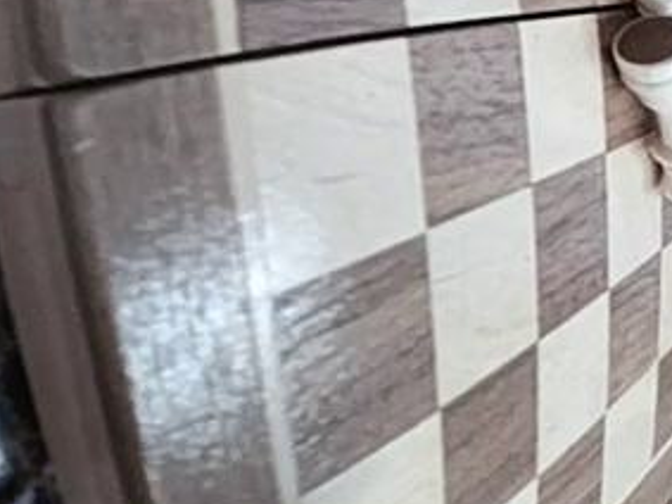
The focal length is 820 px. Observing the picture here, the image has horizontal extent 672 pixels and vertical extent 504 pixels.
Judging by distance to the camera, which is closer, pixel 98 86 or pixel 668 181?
pixel 98 86

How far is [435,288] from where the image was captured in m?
0.125

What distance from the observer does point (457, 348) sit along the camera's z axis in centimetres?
13.2

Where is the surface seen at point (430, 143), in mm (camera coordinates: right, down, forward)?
(14, -16, 120)

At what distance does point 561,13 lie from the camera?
14.5 centimetres

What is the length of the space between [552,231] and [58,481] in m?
0.097

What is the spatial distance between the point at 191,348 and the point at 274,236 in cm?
1.7

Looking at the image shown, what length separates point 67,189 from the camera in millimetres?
80

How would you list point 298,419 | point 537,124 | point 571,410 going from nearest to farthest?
point 298,419, point 537,124, point 571,410

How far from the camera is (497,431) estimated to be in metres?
0.145

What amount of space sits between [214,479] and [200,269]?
0.027 m

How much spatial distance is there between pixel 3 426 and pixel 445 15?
0.087 meters

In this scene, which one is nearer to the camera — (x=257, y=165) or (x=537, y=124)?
(x=257, y=165)

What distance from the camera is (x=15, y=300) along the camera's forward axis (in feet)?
0.321

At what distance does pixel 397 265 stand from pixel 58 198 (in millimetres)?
54

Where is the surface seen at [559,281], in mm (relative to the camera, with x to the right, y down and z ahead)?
(43, 6, 155)

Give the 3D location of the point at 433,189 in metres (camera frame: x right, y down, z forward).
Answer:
(0.015, -0.009, 0.122)

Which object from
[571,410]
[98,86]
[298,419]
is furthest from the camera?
[571,410]

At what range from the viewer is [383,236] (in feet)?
0.376

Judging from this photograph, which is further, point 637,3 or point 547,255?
point 637,3

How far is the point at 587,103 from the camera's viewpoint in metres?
0.156

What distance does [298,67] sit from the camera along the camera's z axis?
9.9 centimetres
